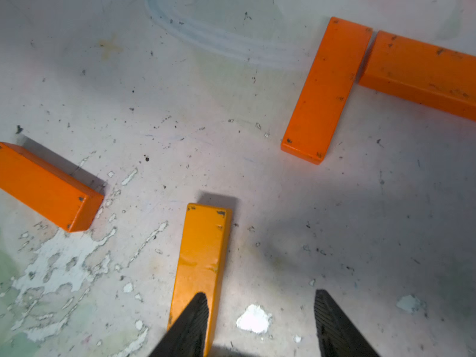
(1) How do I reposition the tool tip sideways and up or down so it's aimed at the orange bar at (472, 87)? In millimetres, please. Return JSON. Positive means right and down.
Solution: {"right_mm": 131, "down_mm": -83}
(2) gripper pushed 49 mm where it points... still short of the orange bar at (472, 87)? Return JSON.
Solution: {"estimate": true}
